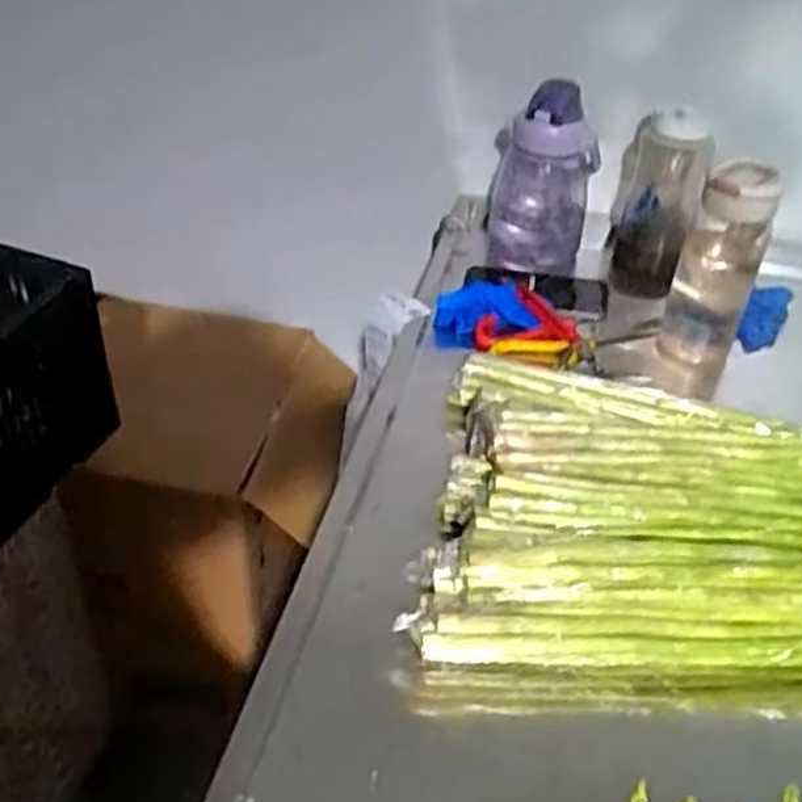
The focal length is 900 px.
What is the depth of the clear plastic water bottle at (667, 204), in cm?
105.6
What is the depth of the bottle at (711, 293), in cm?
90.4
